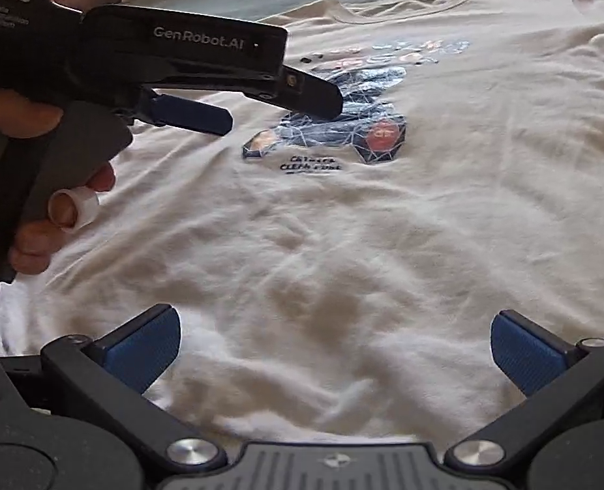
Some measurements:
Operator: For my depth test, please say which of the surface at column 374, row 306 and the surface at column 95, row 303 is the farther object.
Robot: surface at column 95, row 303
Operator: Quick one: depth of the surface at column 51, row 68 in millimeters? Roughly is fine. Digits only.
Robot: 164
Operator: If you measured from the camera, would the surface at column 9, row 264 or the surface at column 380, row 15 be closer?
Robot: surface at column 9, row 264
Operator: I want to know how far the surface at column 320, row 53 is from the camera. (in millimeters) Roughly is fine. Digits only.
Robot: 410
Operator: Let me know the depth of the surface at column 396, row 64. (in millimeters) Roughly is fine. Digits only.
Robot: 344
